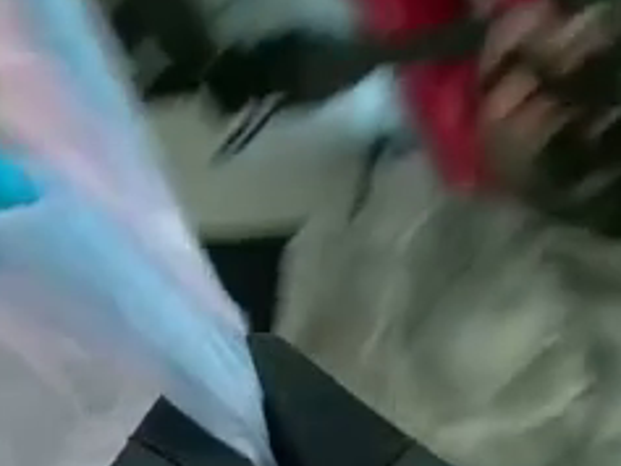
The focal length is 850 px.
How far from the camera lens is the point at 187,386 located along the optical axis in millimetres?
85

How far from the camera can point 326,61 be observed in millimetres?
839

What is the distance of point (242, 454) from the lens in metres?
0.073

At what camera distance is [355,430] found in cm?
7.7

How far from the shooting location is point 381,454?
0.073 meters

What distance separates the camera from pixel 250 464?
0.070 meters
